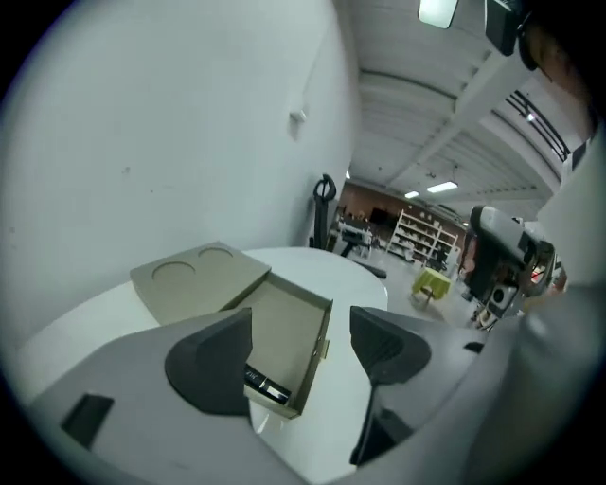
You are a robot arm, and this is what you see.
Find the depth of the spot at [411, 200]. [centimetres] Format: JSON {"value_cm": 440.1}
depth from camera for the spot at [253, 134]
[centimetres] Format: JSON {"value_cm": 38.8}
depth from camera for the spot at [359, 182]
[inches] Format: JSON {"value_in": 187.1}
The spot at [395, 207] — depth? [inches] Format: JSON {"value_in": 180.8}
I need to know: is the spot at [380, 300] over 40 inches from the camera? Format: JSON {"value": false}
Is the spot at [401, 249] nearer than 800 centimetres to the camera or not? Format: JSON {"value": true}
